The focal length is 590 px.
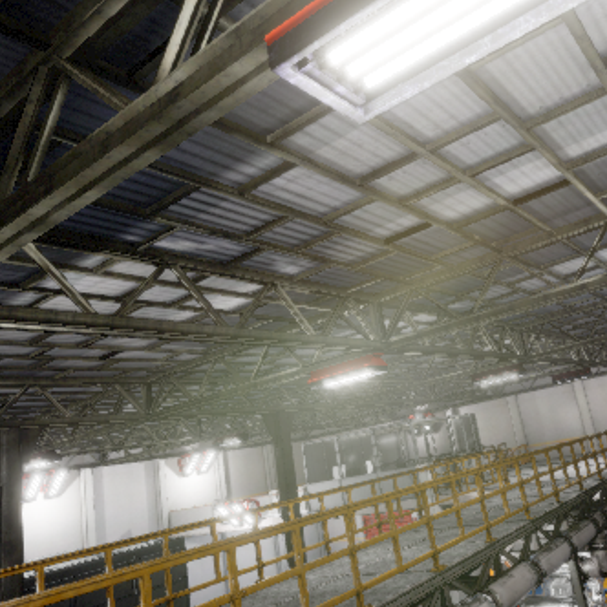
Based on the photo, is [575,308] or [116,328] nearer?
[116,328]

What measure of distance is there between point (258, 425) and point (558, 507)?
13514 millimetres

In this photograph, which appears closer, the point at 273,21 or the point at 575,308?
the point at 273,21

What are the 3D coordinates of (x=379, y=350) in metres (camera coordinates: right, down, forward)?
(1.52, 0.89, 11.16)

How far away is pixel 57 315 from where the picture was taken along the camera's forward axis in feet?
22.5

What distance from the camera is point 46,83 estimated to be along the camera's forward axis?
431 cm

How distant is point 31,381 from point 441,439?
26.2 metres

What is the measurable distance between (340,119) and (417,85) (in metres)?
3.06

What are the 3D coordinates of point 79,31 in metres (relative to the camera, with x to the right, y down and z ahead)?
(-1.38, -1.73, 4.01)

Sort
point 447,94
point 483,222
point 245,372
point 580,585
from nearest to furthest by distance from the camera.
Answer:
point 447,94, point 483,222, point 580,585, point 245,372

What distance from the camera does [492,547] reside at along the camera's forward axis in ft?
33.9

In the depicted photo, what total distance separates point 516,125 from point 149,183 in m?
3.84

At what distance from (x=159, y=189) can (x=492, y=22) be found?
15.7ft

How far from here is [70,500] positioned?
29.7m

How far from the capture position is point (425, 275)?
35.5 feet

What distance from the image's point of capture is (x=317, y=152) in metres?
6.08

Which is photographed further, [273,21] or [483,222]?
[483,222]

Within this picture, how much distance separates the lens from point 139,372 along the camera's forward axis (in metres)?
15.7

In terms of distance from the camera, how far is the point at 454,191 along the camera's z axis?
7.34 m

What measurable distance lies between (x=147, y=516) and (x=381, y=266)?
26.8 metres

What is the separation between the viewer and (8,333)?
35.8 ft

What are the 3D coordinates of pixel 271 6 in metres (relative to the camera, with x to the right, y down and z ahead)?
(-0.13, -1.38, 2.78)

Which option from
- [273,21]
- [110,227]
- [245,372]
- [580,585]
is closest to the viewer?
[273,21]
